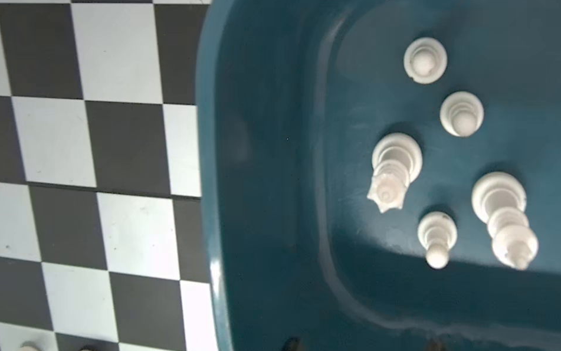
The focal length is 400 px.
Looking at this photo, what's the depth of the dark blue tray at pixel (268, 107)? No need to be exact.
13 cm
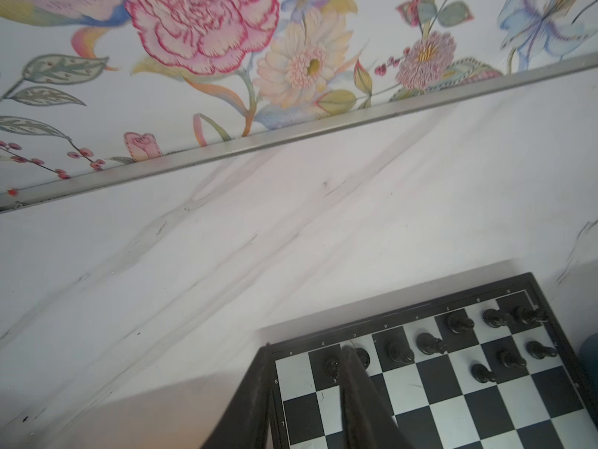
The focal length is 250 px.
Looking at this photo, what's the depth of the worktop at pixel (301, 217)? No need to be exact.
35 cm
